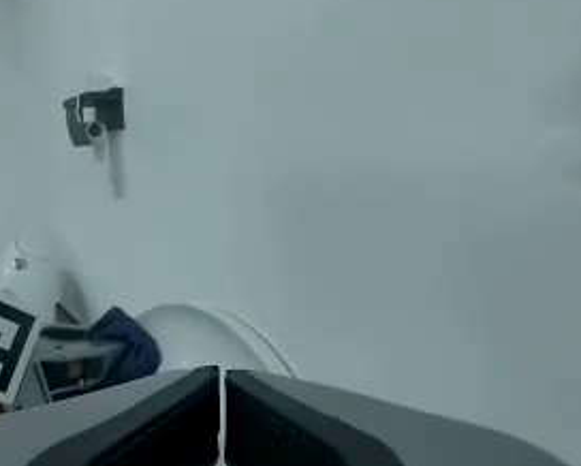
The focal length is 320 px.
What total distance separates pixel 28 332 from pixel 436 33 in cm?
47.8

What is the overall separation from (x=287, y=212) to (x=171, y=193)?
0.304 meters

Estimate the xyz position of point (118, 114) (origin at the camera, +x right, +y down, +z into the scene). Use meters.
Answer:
(-0.432, -0.304, 0.712)

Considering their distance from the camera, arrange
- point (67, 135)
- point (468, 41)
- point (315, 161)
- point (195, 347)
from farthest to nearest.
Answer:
1. point (67, 135)
2. point (315, 161)
3. point (468, 41)
4. point (195, 347)

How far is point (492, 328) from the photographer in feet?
1.271

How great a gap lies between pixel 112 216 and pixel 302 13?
0.766 metres

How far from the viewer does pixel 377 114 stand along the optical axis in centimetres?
40.1

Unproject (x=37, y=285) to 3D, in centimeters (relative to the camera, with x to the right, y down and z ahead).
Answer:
(-89.8, 20.7, 93.9)

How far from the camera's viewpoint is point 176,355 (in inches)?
10.89

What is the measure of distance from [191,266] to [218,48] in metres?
0.459

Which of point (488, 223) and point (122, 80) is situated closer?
point (488, 223)

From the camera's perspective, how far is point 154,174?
27.33 inches

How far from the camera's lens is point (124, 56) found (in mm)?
651

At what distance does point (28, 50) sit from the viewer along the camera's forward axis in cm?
100.4

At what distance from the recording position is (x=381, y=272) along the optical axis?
0.456 metres

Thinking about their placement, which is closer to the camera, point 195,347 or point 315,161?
point 195,347

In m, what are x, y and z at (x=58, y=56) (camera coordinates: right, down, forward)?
(-0.791, -0.621, 0.846)

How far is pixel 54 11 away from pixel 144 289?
105.3cm

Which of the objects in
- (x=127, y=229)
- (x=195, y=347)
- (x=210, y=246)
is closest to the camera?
(x=195, y=347)

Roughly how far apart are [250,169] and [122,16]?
544 millimetres

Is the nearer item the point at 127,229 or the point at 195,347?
the point at 195,347

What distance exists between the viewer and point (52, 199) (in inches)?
45.03

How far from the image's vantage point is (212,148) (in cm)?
57.2
